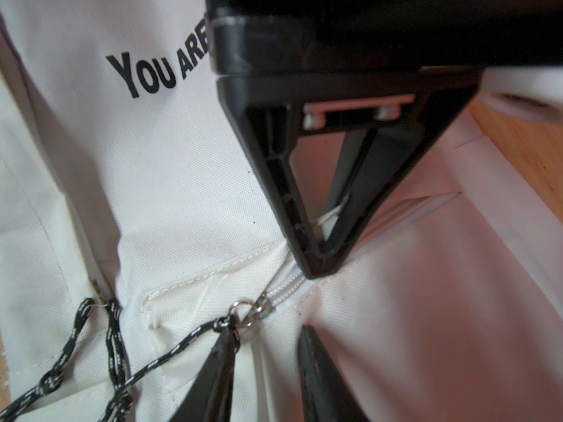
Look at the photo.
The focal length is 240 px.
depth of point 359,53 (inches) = 2.0
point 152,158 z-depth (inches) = 5.9
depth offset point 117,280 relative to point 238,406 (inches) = 1.4
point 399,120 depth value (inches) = 2.5
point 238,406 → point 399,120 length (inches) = 4.7
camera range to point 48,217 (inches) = 5.5
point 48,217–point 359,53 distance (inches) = 7.5
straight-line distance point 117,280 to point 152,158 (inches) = 2.9
